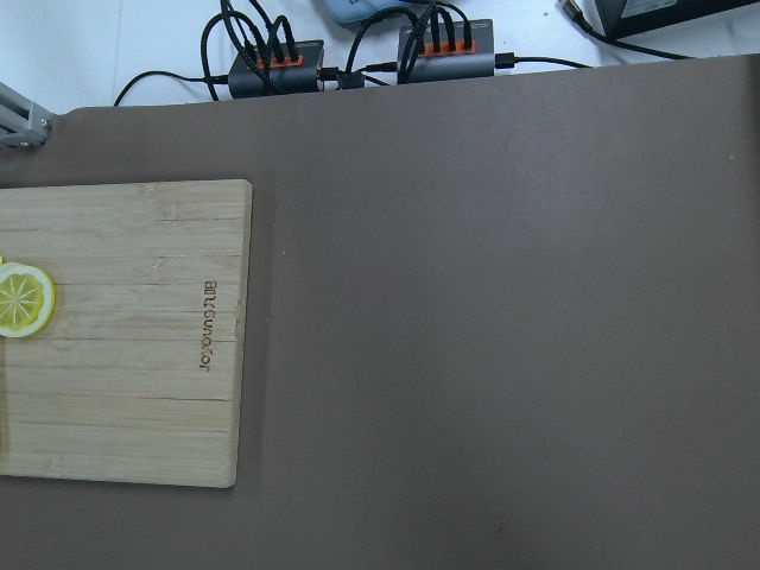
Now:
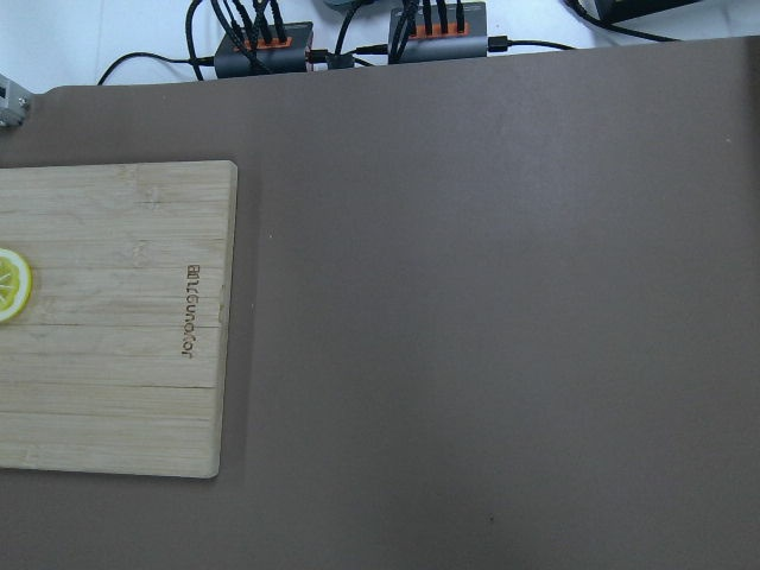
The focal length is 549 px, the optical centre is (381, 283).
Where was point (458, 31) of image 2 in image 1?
[466, 49]
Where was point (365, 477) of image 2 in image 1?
[377, 487]
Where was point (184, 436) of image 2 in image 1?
[202, 447]
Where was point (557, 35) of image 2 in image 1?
[563, 51]
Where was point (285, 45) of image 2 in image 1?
[297, 64]
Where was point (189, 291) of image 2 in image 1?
[206, 306]
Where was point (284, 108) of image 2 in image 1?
[297, 128]
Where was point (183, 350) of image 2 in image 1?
[201, 364]
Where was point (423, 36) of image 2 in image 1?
[431, 53]
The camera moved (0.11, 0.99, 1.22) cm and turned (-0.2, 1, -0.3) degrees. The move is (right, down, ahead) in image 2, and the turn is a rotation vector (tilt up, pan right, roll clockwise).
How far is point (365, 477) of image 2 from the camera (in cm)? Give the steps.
In image 1: (377, 487)
Lens distortion: small
Corrected for the turn = (377, 487) rotated by (0.2, -1, 0.3) degrees = (366, 485)
Disparity in y = 485 - 477 = 8 px, too small to triangulate
Depth: about 39.0 cm
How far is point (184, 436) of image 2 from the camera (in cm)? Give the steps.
In image 1: (202, 447)
Lens distortion: small
Corrected for the turn = (202, 447) rotated by (0.2, -1, 0.3) degrees = (191, 445)
Disparity in y = 445 - 436 = 9 px, too small to triangulate
Depth: about 39.7 cm
